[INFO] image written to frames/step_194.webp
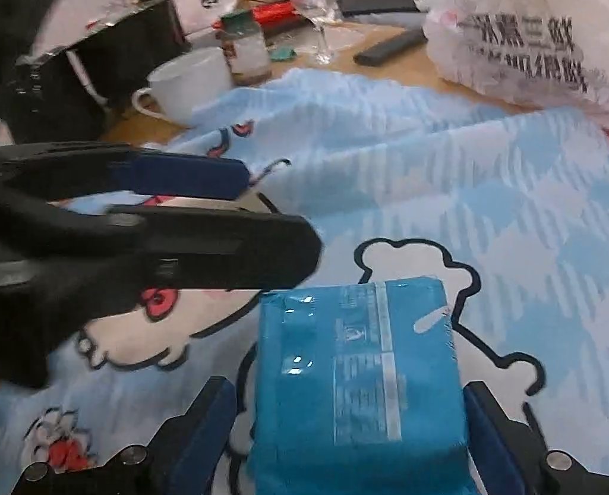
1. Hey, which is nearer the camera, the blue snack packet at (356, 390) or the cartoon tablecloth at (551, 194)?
blue snack packet
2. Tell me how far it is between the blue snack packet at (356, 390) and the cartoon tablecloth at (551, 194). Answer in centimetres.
19.0
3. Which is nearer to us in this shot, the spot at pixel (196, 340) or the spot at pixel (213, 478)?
spot at pixel (213, 478)
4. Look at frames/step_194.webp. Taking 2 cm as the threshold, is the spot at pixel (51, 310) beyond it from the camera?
yes
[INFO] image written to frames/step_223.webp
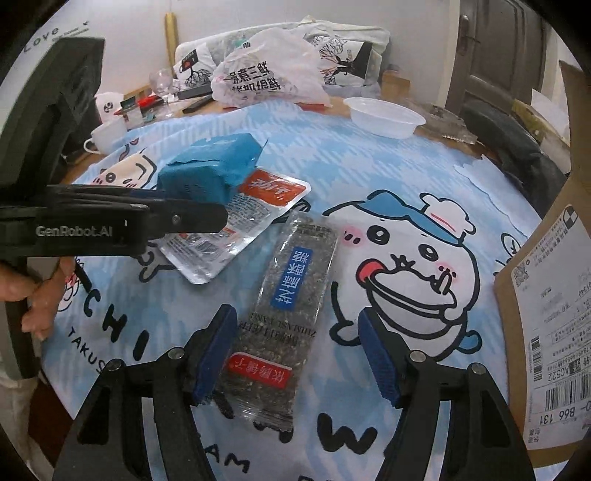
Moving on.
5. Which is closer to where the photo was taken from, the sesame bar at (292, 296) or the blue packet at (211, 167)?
sesame bar
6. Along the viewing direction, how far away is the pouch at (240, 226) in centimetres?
16.6
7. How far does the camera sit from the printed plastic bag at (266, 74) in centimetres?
30.1
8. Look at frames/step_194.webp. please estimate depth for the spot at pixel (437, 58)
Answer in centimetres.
30.1
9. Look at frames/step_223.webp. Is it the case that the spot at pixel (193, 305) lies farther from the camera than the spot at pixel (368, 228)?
no
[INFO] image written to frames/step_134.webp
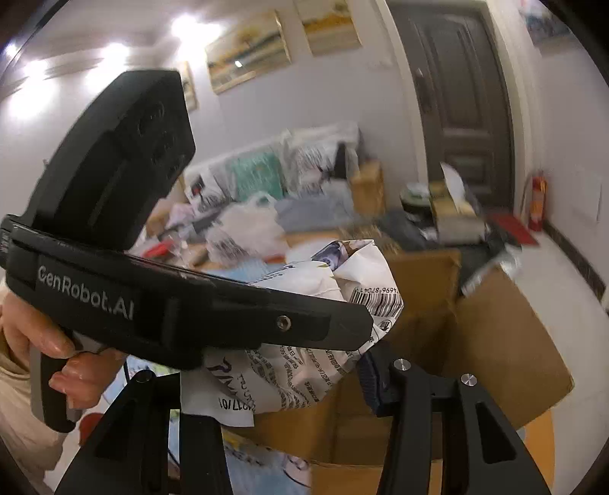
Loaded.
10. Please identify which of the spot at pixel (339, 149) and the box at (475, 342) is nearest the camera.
box at (475, 342)
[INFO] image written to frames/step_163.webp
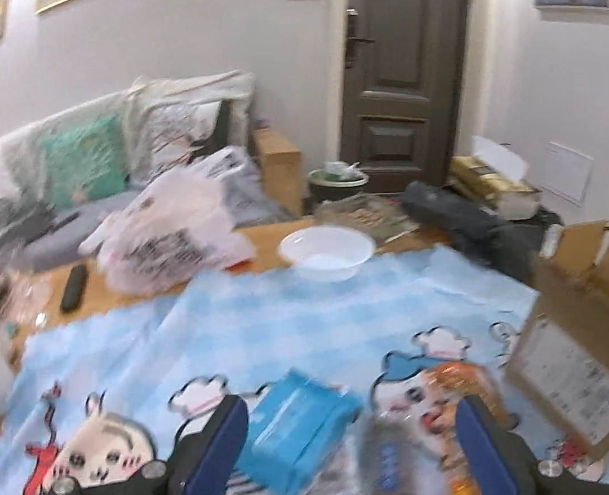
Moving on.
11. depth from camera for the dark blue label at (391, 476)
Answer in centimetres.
22.3
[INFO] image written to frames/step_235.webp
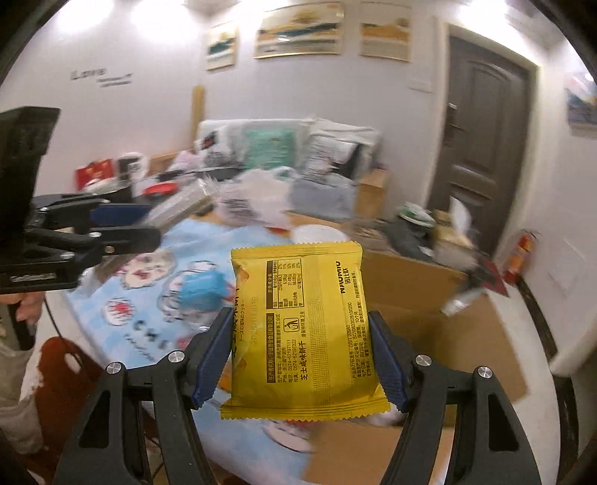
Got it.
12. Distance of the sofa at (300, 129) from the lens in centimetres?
163.2
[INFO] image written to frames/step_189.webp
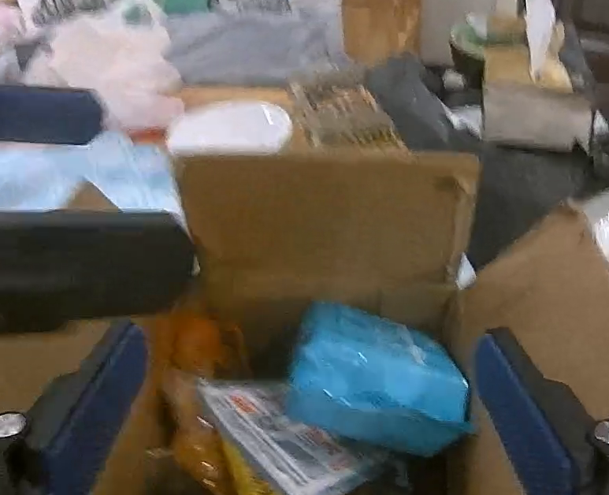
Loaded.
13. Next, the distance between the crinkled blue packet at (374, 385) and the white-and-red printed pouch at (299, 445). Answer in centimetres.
3.7
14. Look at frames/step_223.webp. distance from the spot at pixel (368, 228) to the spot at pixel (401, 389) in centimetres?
13.1
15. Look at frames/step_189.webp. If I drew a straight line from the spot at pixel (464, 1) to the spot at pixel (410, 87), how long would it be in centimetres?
140.8
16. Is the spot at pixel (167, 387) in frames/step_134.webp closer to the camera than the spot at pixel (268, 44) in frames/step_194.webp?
yes
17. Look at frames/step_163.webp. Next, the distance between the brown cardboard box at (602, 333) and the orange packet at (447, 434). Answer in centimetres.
16.9
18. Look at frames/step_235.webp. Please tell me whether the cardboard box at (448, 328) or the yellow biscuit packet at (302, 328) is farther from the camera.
cardboard box
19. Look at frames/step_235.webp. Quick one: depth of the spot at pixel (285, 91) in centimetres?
162.8
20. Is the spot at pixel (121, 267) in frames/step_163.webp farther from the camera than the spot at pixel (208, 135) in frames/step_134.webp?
no
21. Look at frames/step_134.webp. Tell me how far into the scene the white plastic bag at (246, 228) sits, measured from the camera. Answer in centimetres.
59.0
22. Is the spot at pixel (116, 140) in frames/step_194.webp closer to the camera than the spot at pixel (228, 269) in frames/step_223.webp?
no
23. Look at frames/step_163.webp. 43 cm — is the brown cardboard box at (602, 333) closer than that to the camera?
yes
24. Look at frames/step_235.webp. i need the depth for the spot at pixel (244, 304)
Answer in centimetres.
10.8
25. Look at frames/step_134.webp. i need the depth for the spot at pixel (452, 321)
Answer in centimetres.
21.2
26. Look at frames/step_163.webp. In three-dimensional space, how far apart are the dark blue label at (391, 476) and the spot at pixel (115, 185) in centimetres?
157.4
